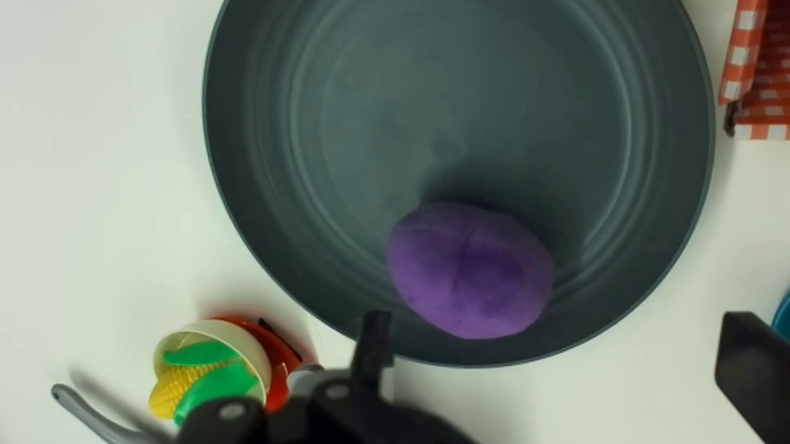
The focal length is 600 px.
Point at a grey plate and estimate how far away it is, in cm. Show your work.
Position in the image: (450, 80)
Edge pixels: (210, 161), (713, 161)
Apparent size = 713 - 210 = 503 px
Actual size ≈ 25.6 cm
Distance = focal length × actual size / apparent size = 600 × 25.6 / 503 = 30.5 cm
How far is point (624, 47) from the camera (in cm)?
27.6
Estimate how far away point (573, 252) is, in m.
0.326
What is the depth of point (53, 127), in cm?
38.3
